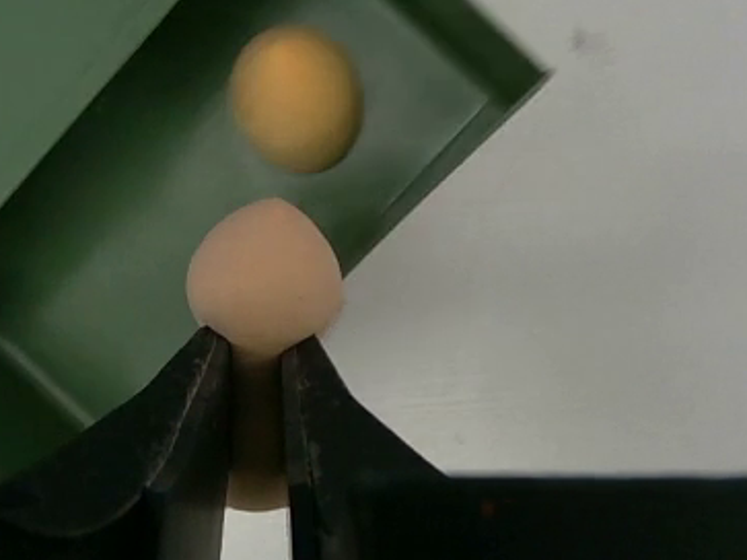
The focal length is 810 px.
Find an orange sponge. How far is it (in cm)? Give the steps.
Location: (297, 99)
Edge pixels: (231, 99), (363, 99)
Size in pixels = 363 - 231 = 132 px
Actual size ≈ 3.8 cm
Distance from the camera = focal length · actual size / size in pixels = 810 · 3.8 / 132 = 23.3 cm
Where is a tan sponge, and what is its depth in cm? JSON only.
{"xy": [264, 278], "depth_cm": 13.8}
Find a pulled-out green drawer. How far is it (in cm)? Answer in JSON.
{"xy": [93, 301], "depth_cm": 27.4}
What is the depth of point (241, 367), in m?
0.140
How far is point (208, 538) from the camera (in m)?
0.110
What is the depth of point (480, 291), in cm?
40.5
